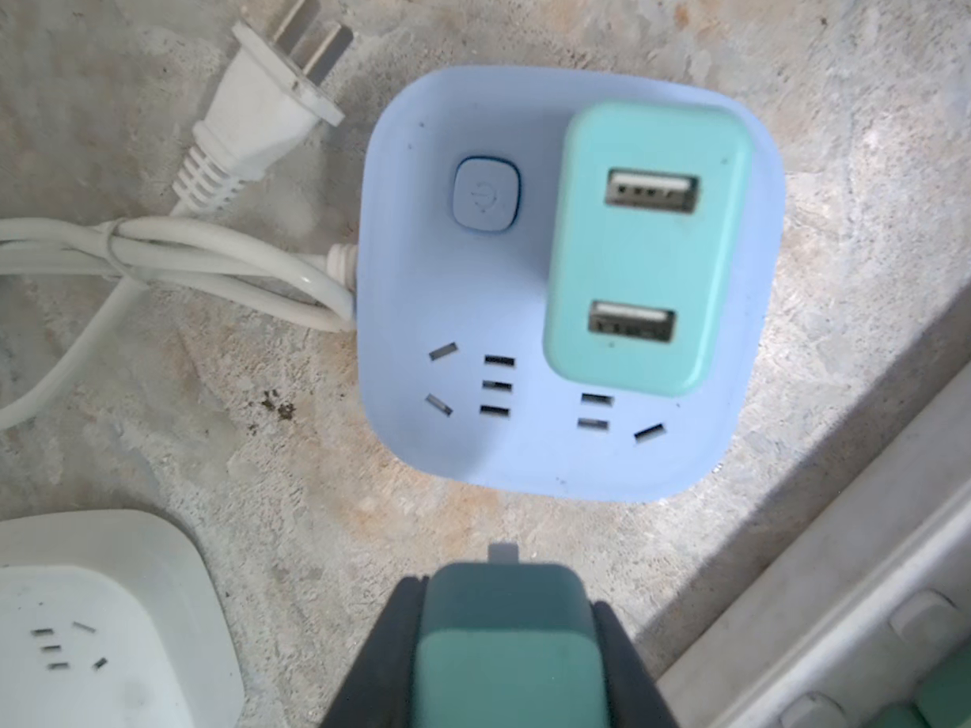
**Question:** Would a person facing the camera see the teal plug to the left of the white power strip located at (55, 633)?
**Answer:** Yes

**Question:** Reading this image like a line of Arabic text, which would you reach first, the pale blue rounded socket block located at (472, 408) or the teal plug?
**Answer:** The teal plug

**Question:** Along the image's horizontal, which way should someone push the white power strip to move it toward the pale blue rounded socket block located at (472, 408), left or right?
**Answer:** Right

**Question:** If a depth map placed the pale blue rounded socket block located at (472, 408) at the distance where the teal plug really is, would the mapped distance for the pale blue rounded socket block located at (472, 408) be too low or too high?
**Answer:** Too low

**Question:** Dragging both straight at the camera, does the teal plug reach it after the pale blue rounded socket block located at (472, 408)?
**Answer:** No

**Question:** If this picture were rotated 90 degrees clockwise, which of the pale blue rounded socket block located at (472, 408) or the white power strip would be further left?
**Answer:** The white power strip

